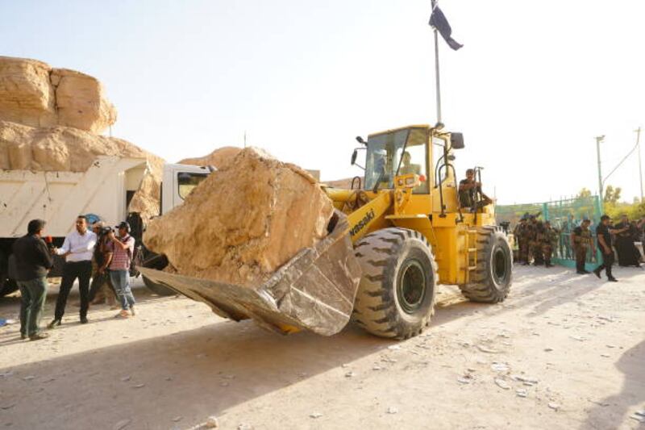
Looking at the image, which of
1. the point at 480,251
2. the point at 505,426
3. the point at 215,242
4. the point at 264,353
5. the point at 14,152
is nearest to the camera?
the point at 505,426

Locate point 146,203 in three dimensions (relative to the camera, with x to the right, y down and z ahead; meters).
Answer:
(-4.29, -0.27, 9.77)

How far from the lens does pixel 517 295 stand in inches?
307

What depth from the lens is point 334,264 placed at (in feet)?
12.0

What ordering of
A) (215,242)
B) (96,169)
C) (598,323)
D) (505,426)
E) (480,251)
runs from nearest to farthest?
(505,426), (215,242), (598,323), (480,251), (96,169)

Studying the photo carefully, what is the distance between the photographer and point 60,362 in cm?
420

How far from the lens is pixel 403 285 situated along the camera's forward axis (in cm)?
485

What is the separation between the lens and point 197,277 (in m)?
3.38

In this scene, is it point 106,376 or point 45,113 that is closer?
point 106,376

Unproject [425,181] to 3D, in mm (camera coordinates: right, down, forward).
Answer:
(1554, -512, 6062)

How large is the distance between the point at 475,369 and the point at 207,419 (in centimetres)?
237

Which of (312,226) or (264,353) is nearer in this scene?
(312,226)

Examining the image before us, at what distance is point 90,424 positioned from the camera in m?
2.78

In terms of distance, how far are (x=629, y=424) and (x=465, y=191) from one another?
4573 millimetres

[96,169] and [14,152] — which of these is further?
[14,152]

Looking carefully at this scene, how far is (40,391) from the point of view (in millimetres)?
3414

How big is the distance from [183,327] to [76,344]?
4.20ft

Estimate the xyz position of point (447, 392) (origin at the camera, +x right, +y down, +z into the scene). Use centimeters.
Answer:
(99, 140, 317)

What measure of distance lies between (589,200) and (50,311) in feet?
48.8

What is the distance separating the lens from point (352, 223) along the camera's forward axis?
4.84 m

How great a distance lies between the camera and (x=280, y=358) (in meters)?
4.07

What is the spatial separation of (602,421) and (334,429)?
1779 millimetres

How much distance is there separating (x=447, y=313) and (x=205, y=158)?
95.5ft
